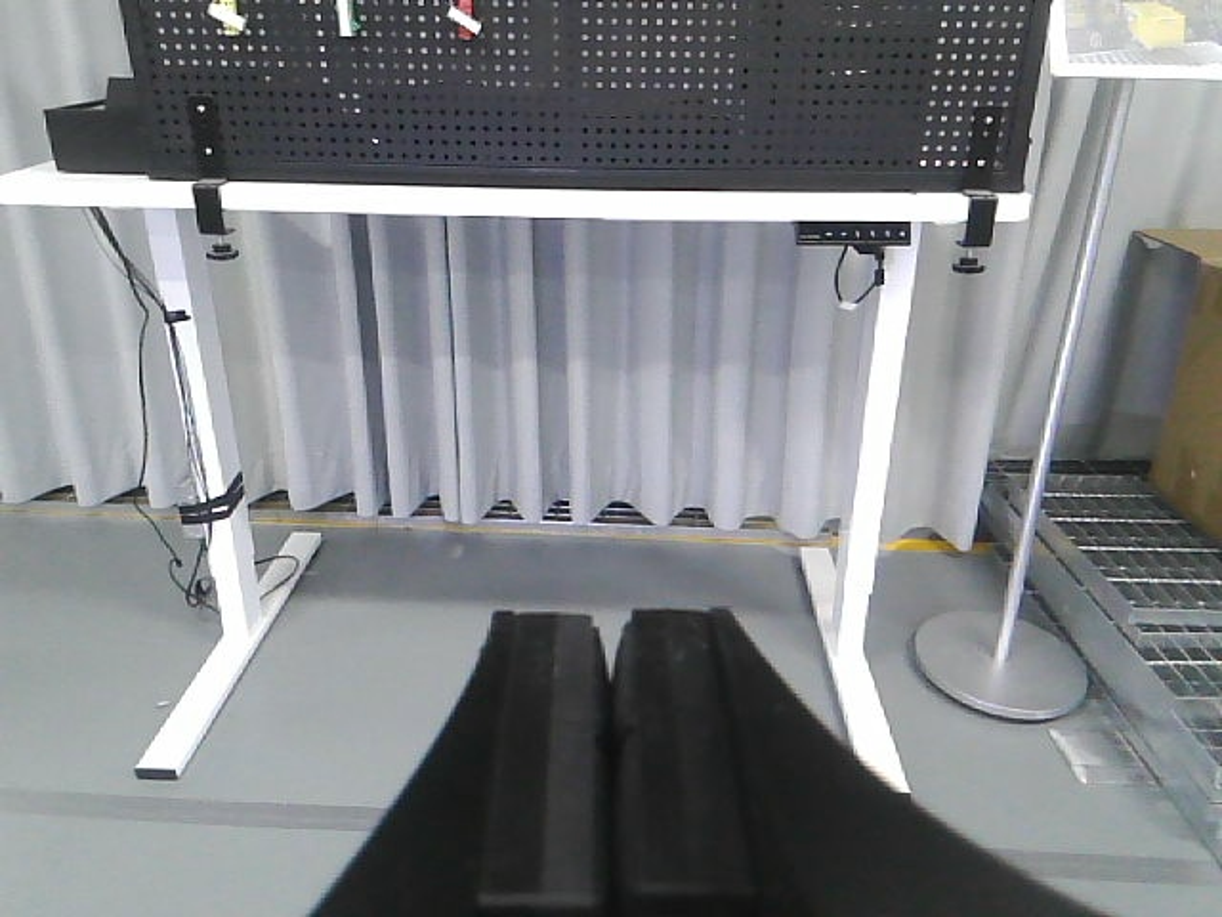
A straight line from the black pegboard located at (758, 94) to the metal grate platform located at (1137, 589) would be 1055 mm long.
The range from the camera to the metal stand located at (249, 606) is 1666 mm.
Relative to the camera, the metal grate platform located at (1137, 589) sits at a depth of 1539 mm.
